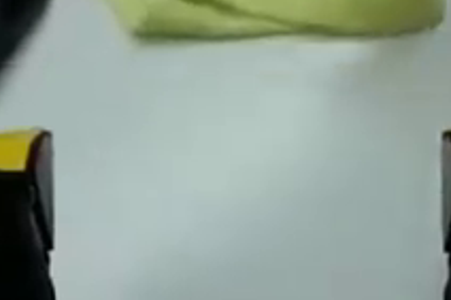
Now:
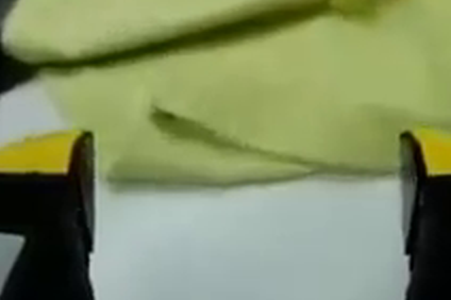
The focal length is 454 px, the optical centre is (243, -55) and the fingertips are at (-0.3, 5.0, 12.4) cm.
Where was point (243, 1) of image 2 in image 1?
out of view
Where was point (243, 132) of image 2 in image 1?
[245, 2]
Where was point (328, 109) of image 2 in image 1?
out of view
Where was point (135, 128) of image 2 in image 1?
[164, 1]
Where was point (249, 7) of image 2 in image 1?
out of view
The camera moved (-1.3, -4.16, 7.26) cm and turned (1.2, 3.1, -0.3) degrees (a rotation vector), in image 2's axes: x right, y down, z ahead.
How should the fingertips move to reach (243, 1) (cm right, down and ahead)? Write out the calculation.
Match in image 1: out of view, so can't triangulate
Depth ≈ 23.0 cm
Right of the camera = (x − centre x) × depth ÷ focal length = (243 − 243) × 23.0 ÷ 454 = 0.0 cm
Down from the camera = (y − centre y) × depth ÷ focal length = (1 − (-55)) × 23.0 ÷ 454 = 2.8 cm
Offset = (right, down, depth) − fingertips = (0.0, 2.8, 23.0) − (-0.3, 5.0, 12.4) = (0.3, -2.2, 10.6) cm
Between the fingers? no
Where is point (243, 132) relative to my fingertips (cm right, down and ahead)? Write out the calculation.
Match in image 1: (245, 2)
Lens distortion: too large to triangulate
Depth ≈ 18.0 cm
Right of the camera ≈ 0.0 cm
Down from the camera ≈ 7.9 cm
Offset = (right, down, depth) − fingertips = (0.0, 7.9, 18.0) − (-0.3, 5.0, 12.4) = (0.3, 2.9, 5.6) cm
Between the fingers? no
